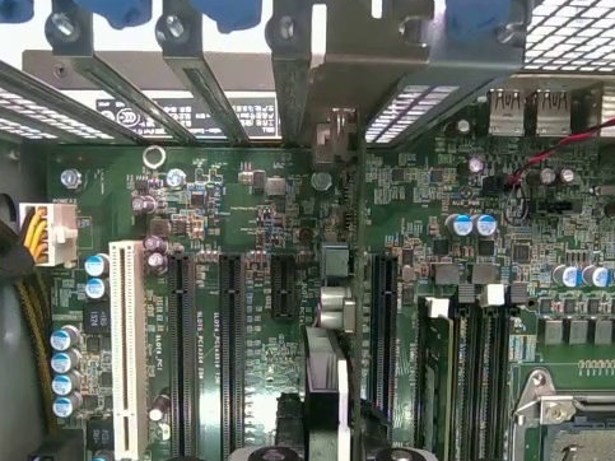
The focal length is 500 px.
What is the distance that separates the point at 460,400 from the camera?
0.21 metres

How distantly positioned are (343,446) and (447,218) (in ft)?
0.36

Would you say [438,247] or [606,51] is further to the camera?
[438,247]

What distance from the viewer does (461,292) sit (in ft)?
0.62

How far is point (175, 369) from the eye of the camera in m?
0.20

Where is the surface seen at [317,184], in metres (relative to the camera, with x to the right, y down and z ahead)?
(0.004, -0.019, 0.204)

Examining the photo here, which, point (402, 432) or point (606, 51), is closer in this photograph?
point (606, 51)

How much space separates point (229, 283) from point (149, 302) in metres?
0.03

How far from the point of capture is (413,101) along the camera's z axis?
126 mm

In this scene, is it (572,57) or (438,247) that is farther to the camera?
(438,247)

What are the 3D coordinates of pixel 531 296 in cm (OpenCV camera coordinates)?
(9.4, 2.8, 20.8)

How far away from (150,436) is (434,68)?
18.0 centimetres

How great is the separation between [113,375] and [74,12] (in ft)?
0.47

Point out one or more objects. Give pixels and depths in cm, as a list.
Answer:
- gpu (326, 409): 13.2 cm
- green motherboard (241, 218): 20.5 cm
- processor socket (599, 434): 20.8 cm

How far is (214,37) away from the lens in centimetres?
9.6

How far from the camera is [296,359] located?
20.6 centimetres

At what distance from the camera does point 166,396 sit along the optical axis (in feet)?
0.67

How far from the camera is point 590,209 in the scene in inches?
8.21
